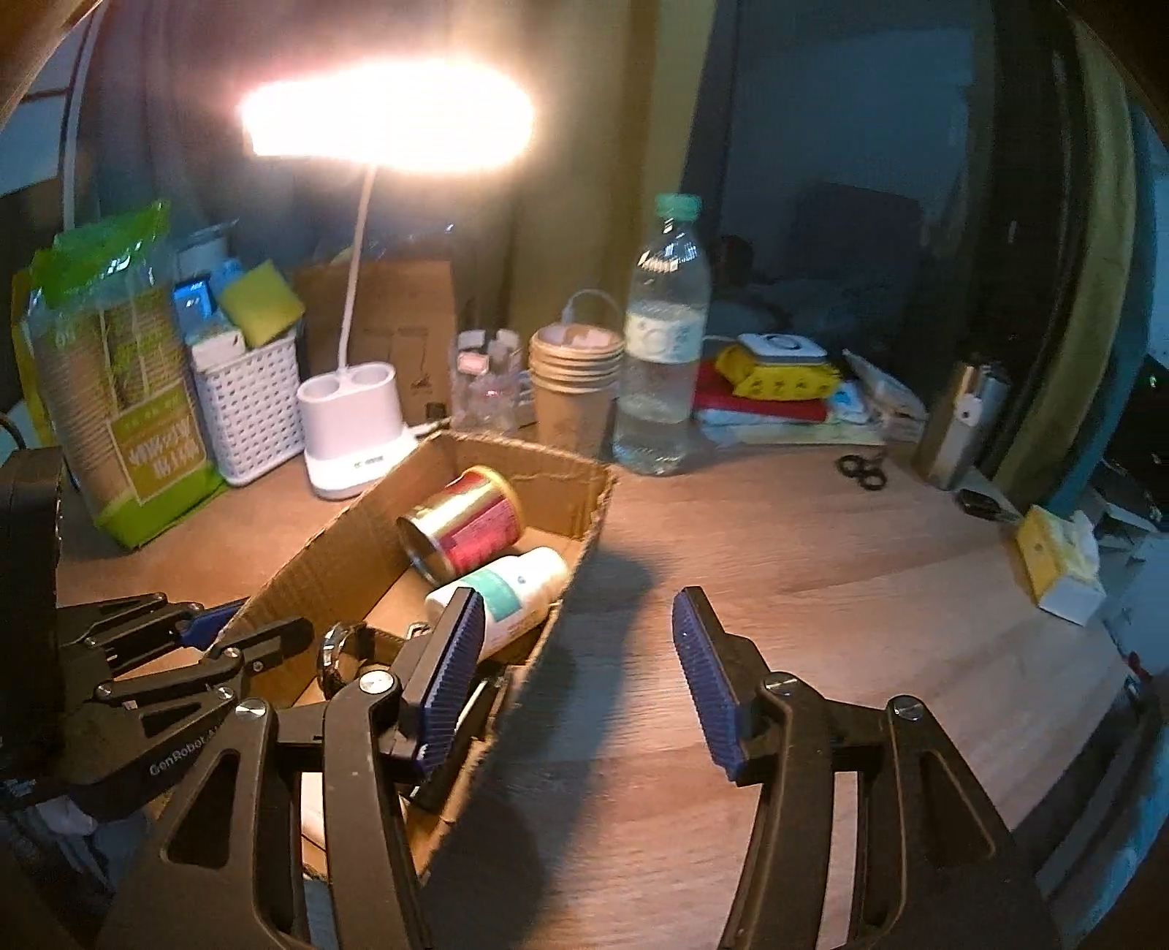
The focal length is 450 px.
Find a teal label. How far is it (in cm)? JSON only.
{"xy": [501, 601], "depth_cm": 21.4}
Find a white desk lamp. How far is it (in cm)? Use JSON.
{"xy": [420, 117], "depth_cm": 16.8}
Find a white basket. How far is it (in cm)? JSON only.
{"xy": [245, 397], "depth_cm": 30.2}
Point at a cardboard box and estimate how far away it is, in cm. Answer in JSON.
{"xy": [355, 572], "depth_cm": 23.5}
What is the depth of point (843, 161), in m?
0.49
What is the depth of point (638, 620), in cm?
26.7
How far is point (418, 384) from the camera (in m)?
0.41
